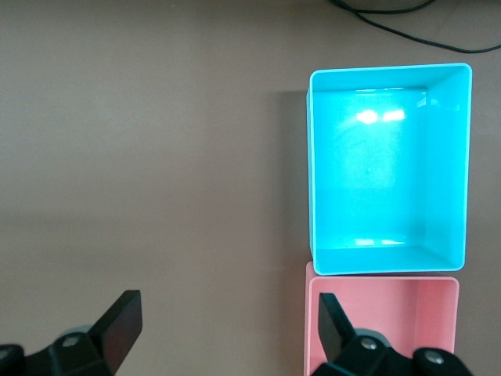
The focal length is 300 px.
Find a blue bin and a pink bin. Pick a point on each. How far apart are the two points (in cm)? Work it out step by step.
Blue bin: pixel (388, 127), depth ≈ 55.6 cm
Pink bin: pixel (411, 309), depth ≈ 58.9 cm
Gap across the image ≈ 35.4 cm
Depth gap = 58.9 - 55.6 = 3.3 cm
Straight-line distance = √(gap across the image² + depth gap²) = √(35.4² + 3.3²) = 35.6 cm
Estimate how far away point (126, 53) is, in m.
0.555
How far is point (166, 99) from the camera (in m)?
0.562
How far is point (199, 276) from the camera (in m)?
0.597
